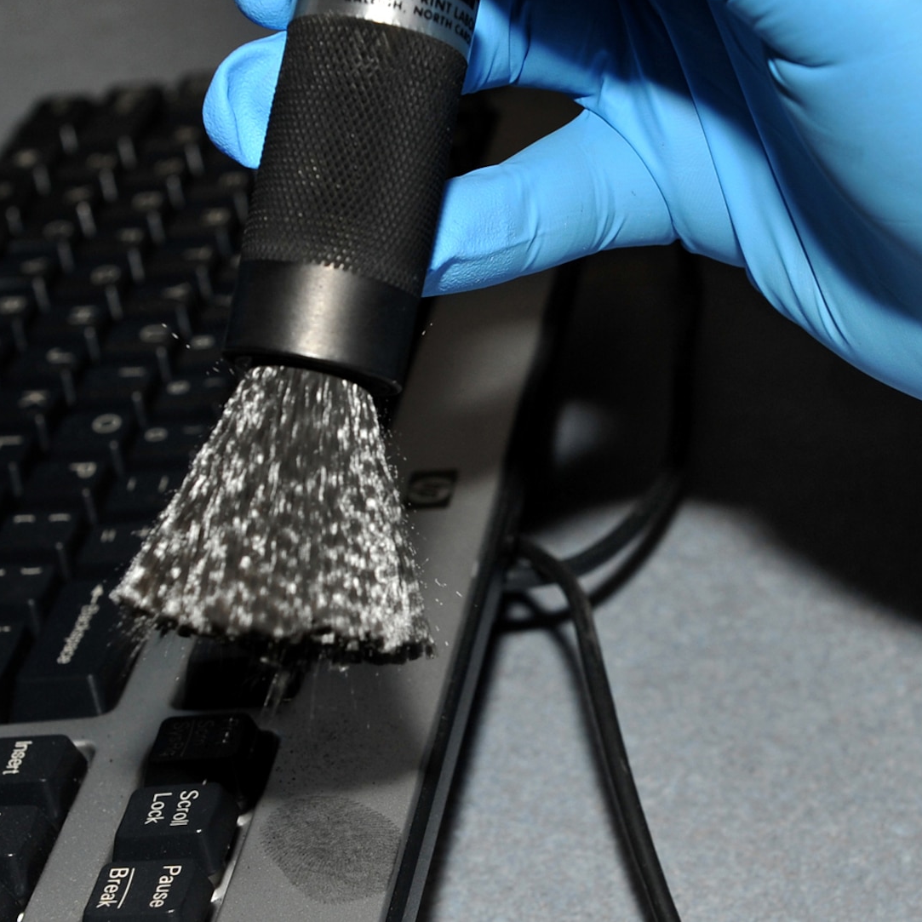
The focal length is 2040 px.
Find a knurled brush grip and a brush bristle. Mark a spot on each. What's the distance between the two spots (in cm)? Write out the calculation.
Knurled brush grip: pixel (356, 154), depth: about 33.7 cm
Brush bristle: pixel (286, 527), depth: about 33.2 cm
Offset in the image plane: about 6.2 cm
Depth offset = 33.7 - 33.2 = 0.5 cm
Distance = sqrt(offset in the image plane^2 + depth offset^2) = sqrt(6.2^2 + 0.5^2) = 6.2 cm
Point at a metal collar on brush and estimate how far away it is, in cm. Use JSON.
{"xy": [323, 323], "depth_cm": 33.0}
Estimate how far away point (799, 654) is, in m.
0.423
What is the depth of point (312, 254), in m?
0.332
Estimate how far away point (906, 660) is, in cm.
41.9
